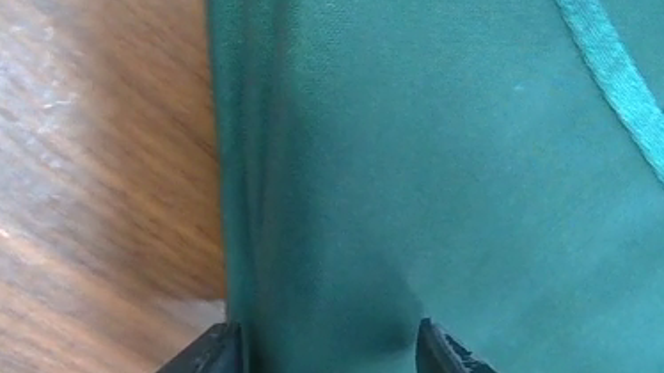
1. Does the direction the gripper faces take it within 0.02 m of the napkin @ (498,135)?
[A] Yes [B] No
B
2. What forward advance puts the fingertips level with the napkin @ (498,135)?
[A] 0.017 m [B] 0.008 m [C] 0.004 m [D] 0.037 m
D
